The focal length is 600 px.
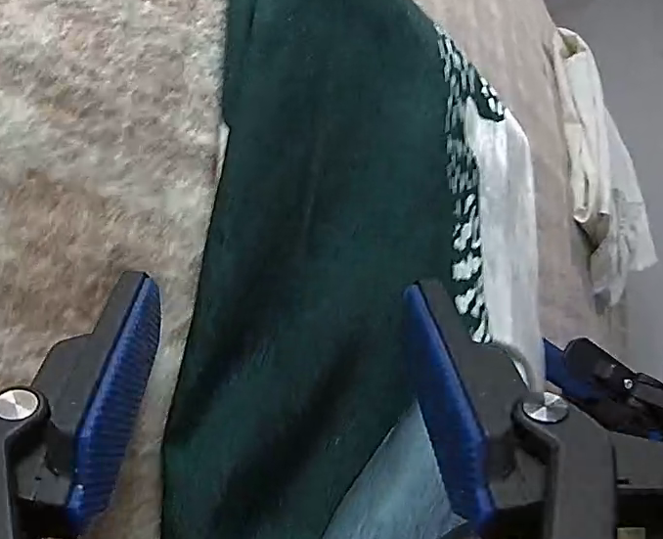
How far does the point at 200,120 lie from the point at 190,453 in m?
0.08

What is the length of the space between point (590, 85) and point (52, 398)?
0.55 metres

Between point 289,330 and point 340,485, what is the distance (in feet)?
0.17

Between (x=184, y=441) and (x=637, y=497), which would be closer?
(x=637, y=497)

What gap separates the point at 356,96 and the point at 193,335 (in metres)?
0.09

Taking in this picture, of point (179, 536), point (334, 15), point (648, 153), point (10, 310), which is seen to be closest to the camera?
point (10, 310)

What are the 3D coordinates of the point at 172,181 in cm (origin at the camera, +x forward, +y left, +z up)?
(13.6, 3.7, 2.0)

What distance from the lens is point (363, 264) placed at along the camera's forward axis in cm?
18.5

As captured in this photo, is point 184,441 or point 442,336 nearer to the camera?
point 442,336

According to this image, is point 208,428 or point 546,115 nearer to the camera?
point 208,428

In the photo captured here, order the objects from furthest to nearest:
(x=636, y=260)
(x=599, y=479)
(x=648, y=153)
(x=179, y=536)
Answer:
(x=648, y=153), (x=636, y=260), (x=179, y=536), (x=599, y=479)

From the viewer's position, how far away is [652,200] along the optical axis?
50.45 inches

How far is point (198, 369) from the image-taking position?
0.14m

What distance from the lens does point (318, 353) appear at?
0.17m

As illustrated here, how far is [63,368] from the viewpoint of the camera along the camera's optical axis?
0.304 feet

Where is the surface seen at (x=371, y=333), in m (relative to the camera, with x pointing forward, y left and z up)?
(0.185, -0.012, -0.020)

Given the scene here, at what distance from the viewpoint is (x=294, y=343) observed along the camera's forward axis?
167mm

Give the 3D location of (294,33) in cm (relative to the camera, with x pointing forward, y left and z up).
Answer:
(16.6, 1.0, 6.8)

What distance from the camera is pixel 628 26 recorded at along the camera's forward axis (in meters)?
1.36

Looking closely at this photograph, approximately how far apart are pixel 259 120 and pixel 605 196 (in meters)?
0.43

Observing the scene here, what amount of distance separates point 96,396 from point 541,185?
391 mm

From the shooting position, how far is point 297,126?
0.17 metres

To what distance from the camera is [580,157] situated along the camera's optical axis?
0.51 metres
